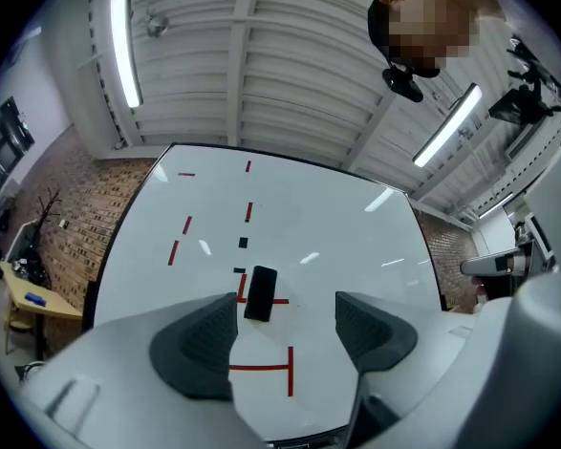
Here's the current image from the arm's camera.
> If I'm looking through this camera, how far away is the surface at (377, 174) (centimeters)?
194.8
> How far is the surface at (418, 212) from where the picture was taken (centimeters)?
188.9
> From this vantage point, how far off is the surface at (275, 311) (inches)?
11.4
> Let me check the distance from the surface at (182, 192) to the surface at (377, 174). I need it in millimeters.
2515
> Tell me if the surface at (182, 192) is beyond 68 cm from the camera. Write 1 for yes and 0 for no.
0
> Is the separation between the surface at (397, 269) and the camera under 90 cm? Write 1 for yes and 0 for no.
1
